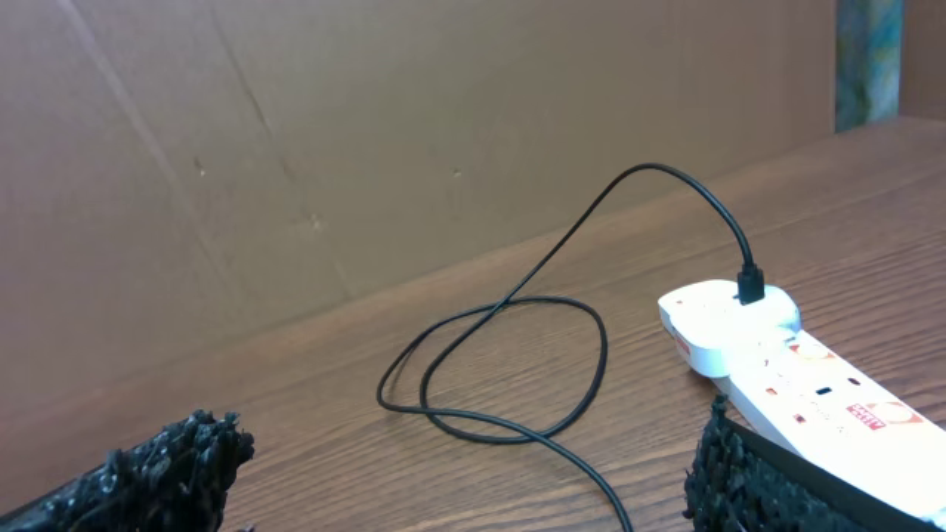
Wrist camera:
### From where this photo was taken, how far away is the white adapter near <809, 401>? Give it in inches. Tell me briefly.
Maybe 10.2 inches.

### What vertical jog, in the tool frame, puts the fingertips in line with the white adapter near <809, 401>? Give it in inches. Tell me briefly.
Move the gripper 4.1 inches down.

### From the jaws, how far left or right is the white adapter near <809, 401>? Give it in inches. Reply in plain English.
Roughly 7.3 inches to the right for the white adapter near <809, 401>.

